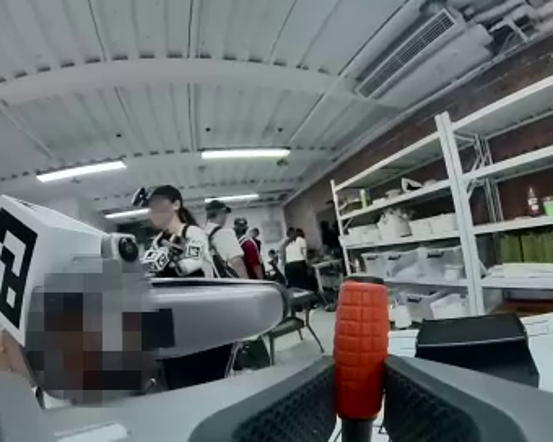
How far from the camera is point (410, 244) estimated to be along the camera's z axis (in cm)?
250.9

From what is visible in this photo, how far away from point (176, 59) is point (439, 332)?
274.2 cm

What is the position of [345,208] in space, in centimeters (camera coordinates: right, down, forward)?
(96.1, -17.9, 338.6)

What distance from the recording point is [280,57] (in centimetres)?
226.0

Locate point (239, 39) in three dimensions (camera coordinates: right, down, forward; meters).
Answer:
(-0.413, -1.585, 1.997)

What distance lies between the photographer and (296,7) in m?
1.654

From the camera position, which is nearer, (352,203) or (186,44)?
(186,44)

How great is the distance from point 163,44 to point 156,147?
2.072 meters

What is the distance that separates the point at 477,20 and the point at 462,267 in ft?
7.125

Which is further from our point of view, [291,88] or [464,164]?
[291,88]

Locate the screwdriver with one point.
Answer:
[360, 340]

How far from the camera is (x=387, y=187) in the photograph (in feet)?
10.767

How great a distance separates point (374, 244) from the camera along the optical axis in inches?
108.47

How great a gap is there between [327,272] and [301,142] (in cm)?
258.4

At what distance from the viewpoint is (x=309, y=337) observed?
2912 mm

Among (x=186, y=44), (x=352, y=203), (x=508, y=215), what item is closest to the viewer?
(x=508, y=215)

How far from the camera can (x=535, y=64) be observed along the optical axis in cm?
114.7

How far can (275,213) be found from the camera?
631.8cm
